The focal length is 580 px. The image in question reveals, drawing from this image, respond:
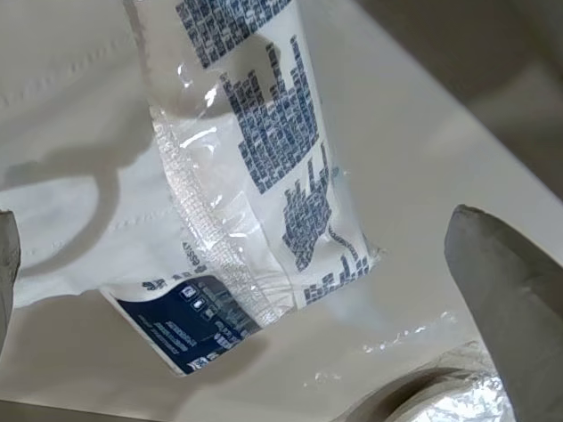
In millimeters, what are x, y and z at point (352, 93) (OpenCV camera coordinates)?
(25, -45, 230)

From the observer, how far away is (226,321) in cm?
22.0

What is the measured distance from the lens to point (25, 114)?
0.129 metres

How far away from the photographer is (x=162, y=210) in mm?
163

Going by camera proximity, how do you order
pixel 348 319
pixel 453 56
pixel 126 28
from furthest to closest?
1. pixel 348 319
2. pixel 453 56
3. pixel 126 28

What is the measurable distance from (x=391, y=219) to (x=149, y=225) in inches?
6.25

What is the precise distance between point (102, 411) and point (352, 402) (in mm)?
191

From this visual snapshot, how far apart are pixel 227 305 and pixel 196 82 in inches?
3.67

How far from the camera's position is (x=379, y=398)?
42.7cm

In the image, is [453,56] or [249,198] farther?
[453,56]

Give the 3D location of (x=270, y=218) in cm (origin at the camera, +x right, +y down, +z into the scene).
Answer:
(-0.4, 0.2, 18.9)

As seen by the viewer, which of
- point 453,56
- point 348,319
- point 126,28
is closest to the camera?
point 126,28

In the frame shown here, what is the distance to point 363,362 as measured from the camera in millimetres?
383

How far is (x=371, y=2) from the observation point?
8.07 inches

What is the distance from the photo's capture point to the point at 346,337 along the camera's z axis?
35.5cm

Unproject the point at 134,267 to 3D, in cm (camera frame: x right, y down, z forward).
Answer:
(-4.5, 1.7, 17.1)

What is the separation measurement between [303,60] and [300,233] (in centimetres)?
6.2

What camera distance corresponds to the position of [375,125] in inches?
9.75

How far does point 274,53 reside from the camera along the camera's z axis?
159 millimetres

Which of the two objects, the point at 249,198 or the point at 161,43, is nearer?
the point at 161,43

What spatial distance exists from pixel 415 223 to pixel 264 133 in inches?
6.05

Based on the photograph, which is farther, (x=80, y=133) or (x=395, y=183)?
(x=395, y=183)

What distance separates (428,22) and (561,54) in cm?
7.4
